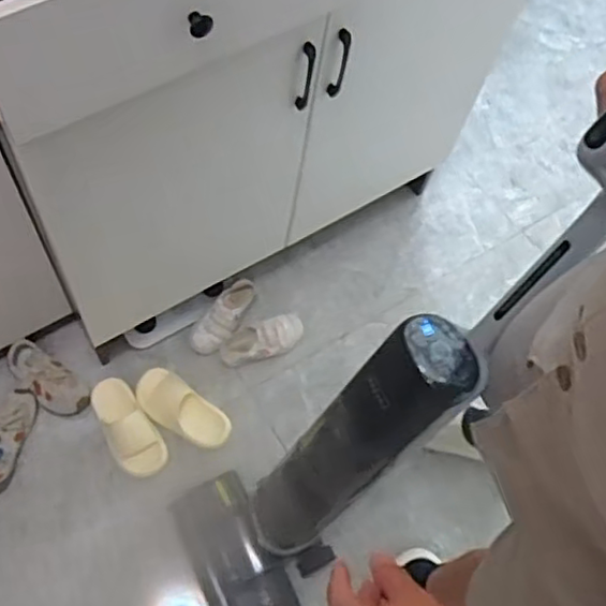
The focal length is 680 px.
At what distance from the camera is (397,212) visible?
174.1 cm

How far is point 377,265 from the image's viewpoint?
5.513 feet

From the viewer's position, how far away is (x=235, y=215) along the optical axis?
1.246m

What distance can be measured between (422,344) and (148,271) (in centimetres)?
56.9

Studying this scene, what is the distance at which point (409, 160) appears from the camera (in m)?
1.441

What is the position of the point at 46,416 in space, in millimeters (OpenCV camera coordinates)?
(-547, 239, 1445)

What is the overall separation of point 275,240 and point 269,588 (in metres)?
0.652

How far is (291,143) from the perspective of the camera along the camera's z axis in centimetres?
113.3

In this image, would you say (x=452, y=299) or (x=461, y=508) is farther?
(x=452, y=299)

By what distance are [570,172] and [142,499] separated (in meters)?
1.365

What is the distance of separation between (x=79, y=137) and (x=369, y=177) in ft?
2.431

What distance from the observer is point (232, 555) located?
129.8cm

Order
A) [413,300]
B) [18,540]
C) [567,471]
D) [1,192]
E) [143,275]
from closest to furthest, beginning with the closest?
[567,471] → [1,192] → [143,275] → [18,540] → [413,300]

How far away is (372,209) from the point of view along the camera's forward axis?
170.8cm

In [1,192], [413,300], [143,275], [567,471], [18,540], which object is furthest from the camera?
[413,300]

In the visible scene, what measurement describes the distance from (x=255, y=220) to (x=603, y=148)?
756 mm

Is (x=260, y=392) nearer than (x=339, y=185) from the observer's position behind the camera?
No

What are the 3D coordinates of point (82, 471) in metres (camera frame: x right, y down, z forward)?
(-0.458, 0.344, 1.420)

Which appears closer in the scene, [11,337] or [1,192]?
[1,192]

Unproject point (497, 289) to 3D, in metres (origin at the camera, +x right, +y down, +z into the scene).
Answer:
(0.463, -0.040, 1.703)

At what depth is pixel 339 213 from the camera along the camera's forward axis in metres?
1.493

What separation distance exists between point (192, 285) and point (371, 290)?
46.4 cm

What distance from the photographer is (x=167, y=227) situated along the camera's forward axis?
1.168 meters
